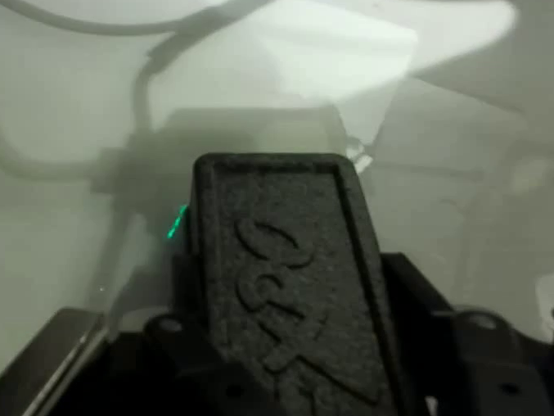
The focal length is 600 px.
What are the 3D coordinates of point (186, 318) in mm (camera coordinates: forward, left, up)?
(125, 19, -23)

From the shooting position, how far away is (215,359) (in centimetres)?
10.5

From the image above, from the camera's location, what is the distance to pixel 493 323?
0.434 ft

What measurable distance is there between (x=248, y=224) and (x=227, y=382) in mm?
71

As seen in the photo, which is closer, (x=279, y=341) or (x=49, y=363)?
(x=49, y=363)

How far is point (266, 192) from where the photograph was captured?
17.2cm

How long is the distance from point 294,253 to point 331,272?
0.01 meters

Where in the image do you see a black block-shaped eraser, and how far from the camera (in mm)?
(291, 219), 167 mm

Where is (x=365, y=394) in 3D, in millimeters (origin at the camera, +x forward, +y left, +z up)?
(134, -19, -41)

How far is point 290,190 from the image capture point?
17.4 cm

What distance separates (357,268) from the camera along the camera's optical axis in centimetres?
16.0

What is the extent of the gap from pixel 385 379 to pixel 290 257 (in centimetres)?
3.8

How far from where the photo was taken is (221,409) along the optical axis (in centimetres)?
8.9

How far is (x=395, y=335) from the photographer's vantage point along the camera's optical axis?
5.73 inches

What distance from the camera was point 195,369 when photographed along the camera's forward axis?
0.10 meters

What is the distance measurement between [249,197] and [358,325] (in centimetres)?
4.7
